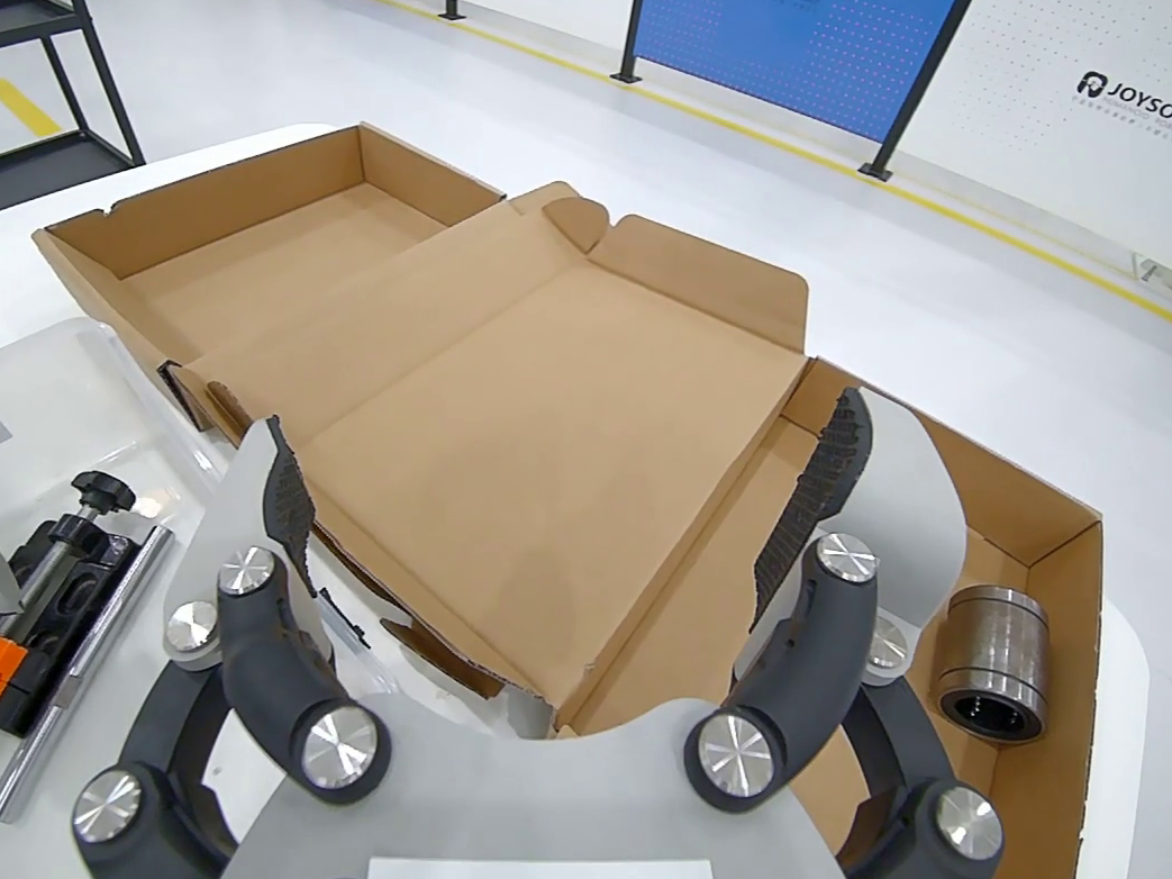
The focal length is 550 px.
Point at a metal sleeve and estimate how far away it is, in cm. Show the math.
Position in the image: (991, 660)
Edge pixels: (989, 741), (991, 584)
Apparent size = √((991 − 989)² + (741 − 584)²) = 157 px
Actual size ≈ 8.3 cm
Depth = focal length × actual size / apparent size = 550 × 8.3 / 157 = 29.1 cm
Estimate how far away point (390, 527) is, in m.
0.288
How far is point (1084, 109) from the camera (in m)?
1.844
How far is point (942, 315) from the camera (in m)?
1.730
